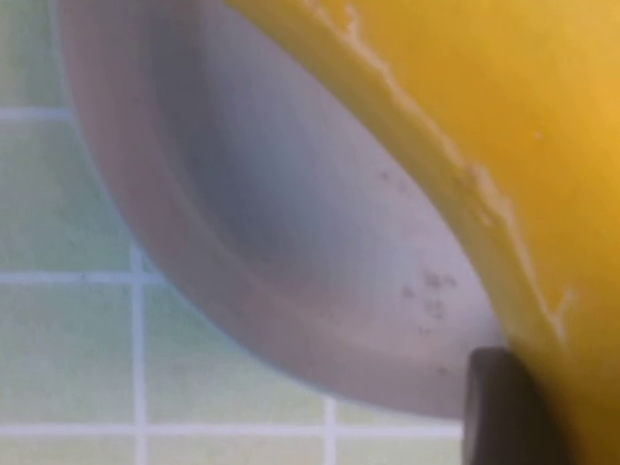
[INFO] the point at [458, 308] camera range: 0.207 metres.
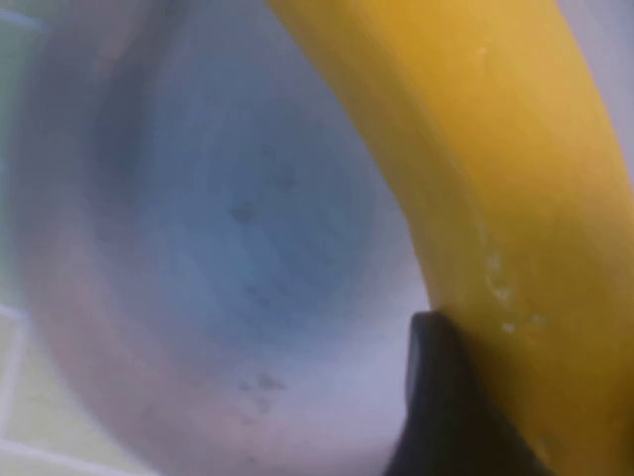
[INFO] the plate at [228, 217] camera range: 0.180 metres.
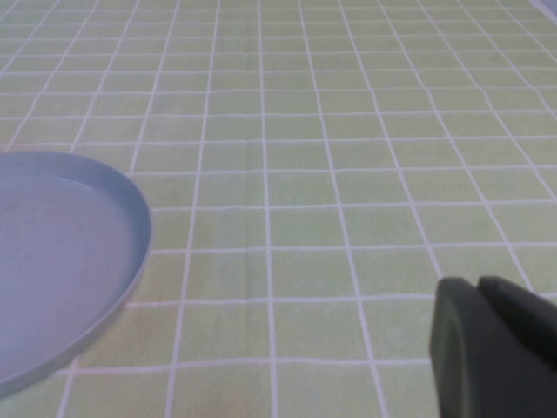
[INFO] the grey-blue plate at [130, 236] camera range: 0.332 metres.
